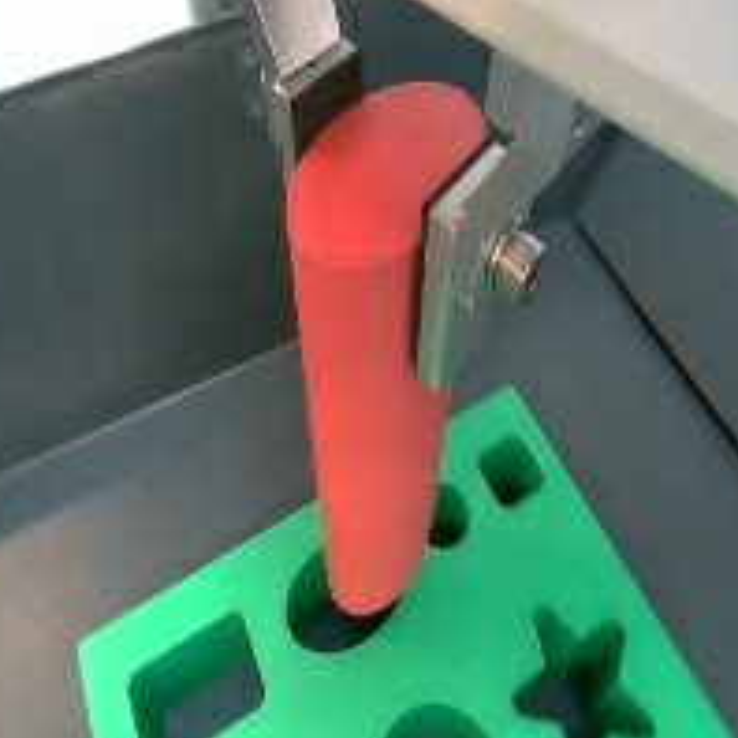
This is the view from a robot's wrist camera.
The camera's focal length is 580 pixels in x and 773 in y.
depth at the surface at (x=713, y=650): 294 millimeters
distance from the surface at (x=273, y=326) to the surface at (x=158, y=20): 146 millimeters
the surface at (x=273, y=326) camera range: 376 millimeters
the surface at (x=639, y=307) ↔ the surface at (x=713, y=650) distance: 171 millimeters
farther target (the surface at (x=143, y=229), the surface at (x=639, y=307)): the surface at (x=639, y=307)
